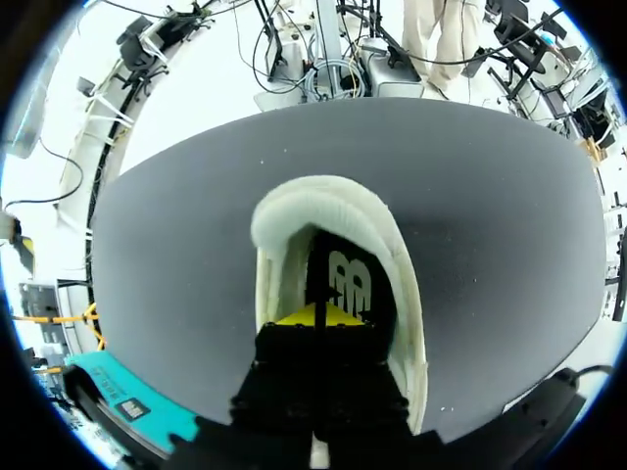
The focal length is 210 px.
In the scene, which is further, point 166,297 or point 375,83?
point 375,83

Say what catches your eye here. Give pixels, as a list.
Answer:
- black insole (348, 280)

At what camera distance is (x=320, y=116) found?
0.192 meters

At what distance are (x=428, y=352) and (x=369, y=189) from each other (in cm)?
16.0

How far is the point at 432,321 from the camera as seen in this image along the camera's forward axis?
0.148 meters

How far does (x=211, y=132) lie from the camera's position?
21.5 cm

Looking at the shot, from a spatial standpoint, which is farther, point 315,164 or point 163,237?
point 163,237

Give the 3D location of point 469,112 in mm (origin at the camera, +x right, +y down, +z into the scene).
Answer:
(182, -142, 166)

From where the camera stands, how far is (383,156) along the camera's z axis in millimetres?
175

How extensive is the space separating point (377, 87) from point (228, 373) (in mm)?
993

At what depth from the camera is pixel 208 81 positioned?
129.9 centimetres

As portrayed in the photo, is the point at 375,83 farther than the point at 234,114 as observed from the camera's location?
No

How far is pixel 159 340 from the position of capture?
0.629ft

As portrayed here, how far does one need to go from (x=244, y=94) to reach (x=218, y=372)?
61.21 inches

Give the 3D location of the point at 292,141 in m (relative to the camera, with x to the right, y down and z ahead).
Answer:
(-0.026, -0.089, 0.192)

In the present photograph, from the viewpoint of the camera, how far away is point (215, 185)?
0.657ft

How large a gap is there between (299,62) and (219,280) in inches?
43.11

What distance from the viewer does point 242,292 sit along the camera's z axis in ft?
0.588
